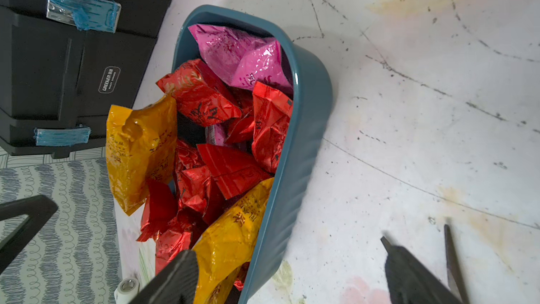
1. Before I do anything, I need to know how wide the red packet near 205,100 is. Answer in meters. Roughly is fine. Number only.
0.06
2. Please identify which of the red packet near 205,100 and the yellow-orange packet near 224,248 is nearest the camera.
yellow-orange packet
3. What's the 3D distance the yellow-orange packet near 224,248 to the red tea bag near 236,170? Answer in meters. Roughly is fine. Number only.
0.05
